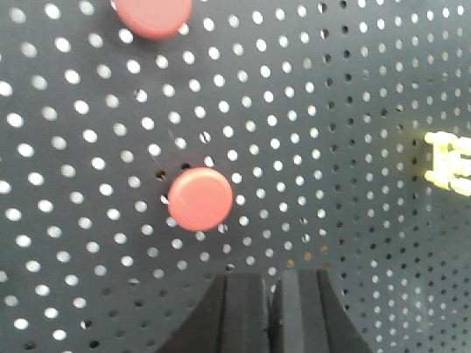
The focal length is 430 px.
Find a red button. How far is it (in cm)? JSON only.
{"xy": [201, 194], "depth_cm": 25.5}
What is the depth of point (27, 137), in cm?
21.9
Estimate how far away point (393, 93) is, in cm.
32.4
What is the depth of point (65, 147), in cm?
22.8
